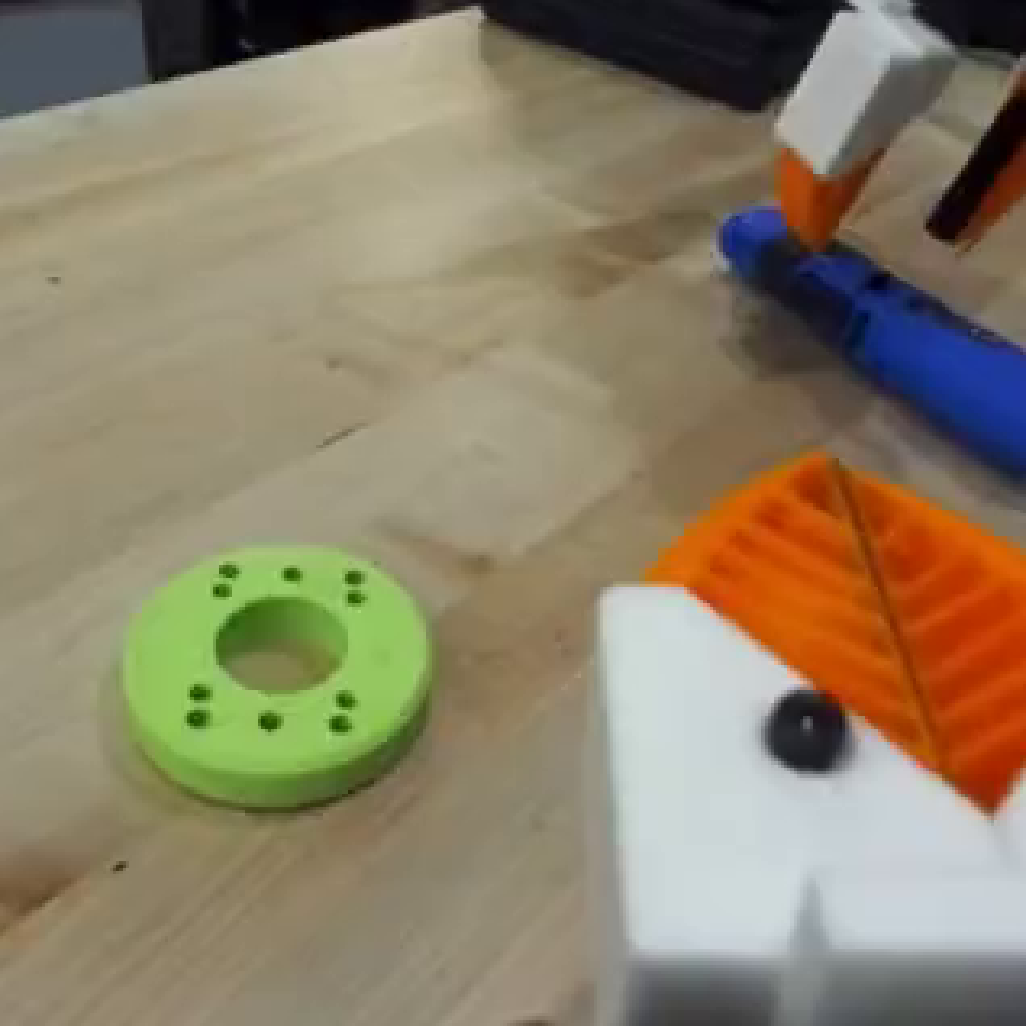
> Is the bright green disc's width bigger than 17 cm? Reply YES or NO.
NO
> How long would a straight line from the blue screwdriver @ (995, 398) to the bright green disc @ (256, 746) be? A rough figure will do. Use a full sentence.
Going straight from the blue screwdriver @ (995, 398) to the bright green disc @ (256, 746) covers 32 cm.
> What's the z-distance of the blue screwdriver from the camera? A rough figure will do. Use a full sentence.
The camera sees the blue screwdriver at a depth of 48 cm.
